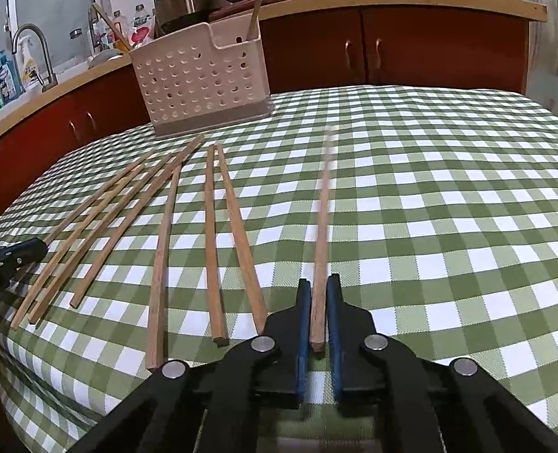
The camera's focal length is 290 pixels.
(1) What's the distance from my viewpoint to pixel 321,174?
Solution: 0.215 meters
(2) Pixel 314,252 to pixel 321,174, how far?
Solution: 0.084 meters
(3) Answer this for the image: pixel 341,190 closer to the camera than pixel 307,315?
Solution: No
